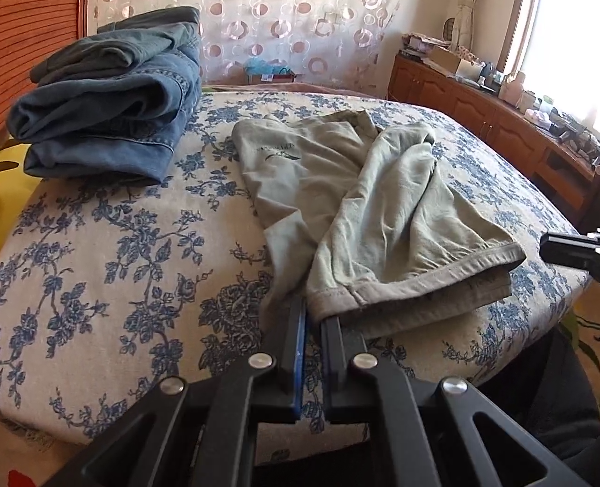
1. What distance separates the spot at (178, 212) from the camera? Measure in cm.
20.9 centimeters.
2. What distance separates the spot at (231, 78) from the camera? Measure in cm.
181.4 centimeters.
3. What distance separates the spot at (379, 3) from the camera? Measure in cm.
153.0 centimeters.
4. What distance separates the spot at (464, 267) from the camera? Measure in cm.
15.0 centimeters.
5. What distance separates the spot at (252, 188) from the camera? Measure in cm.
22.9 centimeters.
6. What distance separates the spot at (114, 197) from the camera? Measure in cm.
21.2 centimeters.
